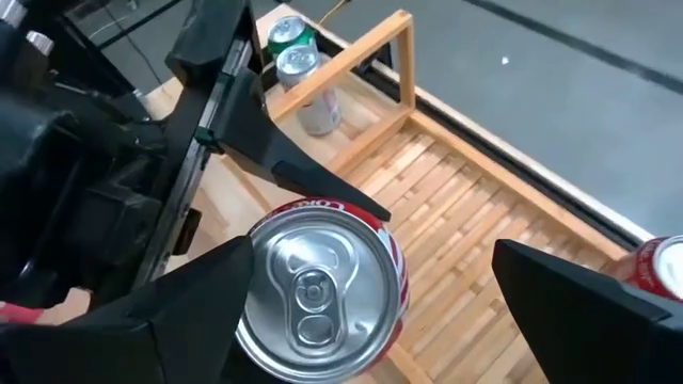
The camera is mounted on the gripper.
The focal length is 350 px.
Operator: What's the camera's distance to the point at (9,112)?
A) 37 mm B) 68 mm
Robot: B
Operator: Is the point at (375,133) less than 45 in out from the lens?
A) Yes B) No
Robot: A
